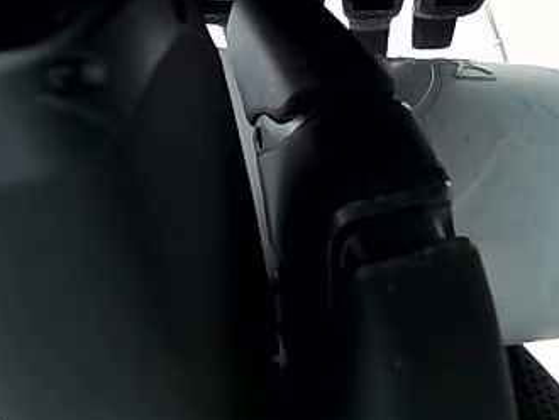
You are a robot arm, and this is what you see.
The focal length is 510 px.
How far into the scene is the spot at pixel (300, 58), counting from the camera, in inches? about 2.7 inches
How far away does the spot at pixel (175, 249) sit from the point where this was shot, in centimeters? about 5.8 centimeters
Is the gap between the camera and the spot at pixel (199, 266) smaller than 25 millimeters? no
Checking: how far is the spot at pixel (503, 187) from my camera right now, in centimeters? about 9.7 centimeters
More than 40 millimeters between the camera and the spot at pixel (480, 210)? yes
